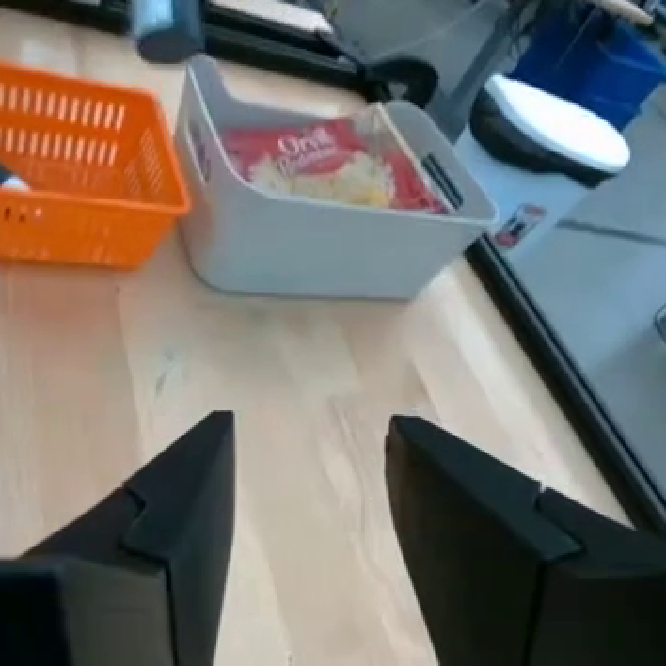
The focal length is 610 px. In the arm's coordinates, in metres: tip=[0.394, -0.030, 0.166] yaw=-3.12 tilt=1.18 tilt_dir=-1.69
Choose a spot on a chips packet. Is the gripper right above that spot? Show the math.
Chips packet: pixel (326, 162)
Where the gripper would land: below the image
Error right in the image ≈ 0.073 m
Error up in the image ≈ 0.296 m
Image right, in the arm's axes = (cos(yaw), sin(yaw)) = (cos(-3.12), sin(-3.12)) = (-1.000, -0.022)
Image up, in the arm's axes = (-sin(yaw), cos(yaw)) = (0.022, -1.000)
Move = error right · image right + error up · image up = 0.073 · (-1.000, -0.022) + 0.296 · (0.022, -1.000) = (-0.066, -0.298) m
Target = tip + move = (0.394, -0.030) + (-0.066, -0.298) = (0.328, -0.328) m
Distance to move = √((-0.066)² + (-0.298)²) = 0.305 m
Lined up (within 0.02 m)? 0.305 ≥ 0.02, so no
